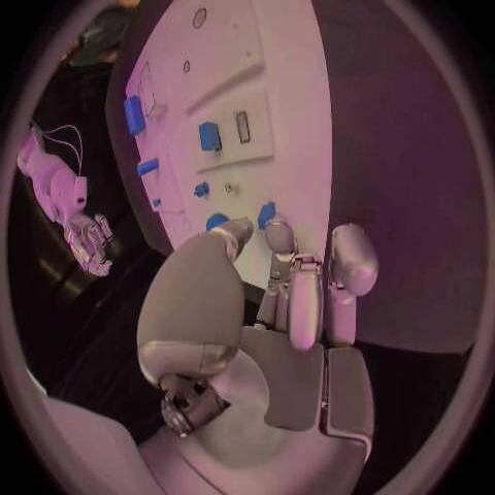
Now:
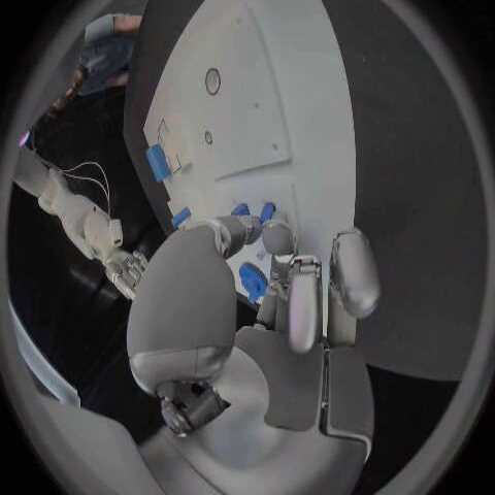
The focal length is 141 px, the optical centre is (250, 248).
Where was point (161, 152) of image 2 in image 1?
[138, 101]
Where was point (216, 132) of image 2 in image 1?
[194, 59]
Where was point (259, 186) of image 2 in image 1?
[231, 100]
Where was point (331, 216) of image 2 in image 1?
[307, 115]
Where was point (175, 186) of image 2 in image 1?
[147, 139]
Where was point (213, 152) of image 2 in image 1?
[190, 79]
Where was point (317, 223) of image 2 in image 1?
[291, 127]
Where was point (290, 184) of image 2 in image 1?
[262, 89]
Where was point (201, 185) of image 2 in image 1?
[173, 124]
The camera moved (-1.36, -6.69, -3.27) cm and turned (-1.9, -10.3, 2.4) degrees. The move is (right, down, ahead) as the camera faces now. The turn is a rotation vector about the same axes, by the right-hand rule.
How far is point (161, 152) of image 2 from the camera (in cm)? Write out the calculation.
Same point in image 1: (138, 101)
Lens distortion: too large to triangulate
Depth ≈ 21.9 cm
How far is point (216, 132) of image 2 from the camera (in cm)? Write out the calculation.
Same point in image 1: (194, 59)
Lens distortion: too large to triangulate
Depth ≈ 12.9 cm
